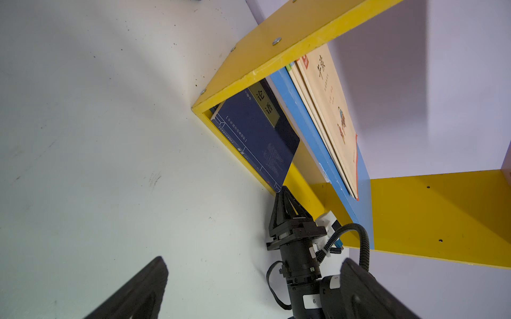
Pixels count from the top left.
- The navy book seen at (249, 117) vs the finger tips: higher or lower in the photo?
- Higher.
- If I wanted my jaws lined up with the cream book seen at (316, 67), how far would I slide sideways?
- Right: 8 centimetres.
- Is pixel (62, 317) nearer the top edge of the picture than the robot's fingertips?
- No.
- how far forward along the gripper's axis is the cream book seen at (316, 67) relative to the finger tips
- Roughly 21 centimetres.
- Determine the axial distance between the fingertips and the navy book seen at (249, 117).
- Roughly 25 centimetres.
